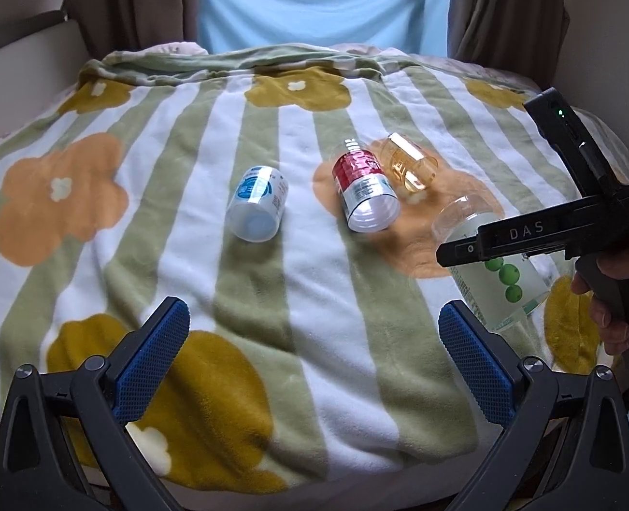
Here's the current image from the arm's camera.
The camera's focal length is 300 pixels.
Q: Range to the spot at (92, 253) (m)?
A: 0.314 meters
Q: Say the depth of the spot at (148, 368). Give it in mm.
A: 84 millimeters
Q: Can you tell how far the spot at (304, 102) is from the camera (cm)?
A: 61.0 centimeters
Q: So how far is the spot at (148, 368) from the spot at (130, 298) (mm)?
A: 248 millimeters
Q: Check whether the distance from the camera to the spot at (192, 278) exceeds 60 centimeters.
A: no
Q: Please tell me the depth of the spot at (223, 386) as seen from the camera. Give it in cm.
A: 22.5 centimeters
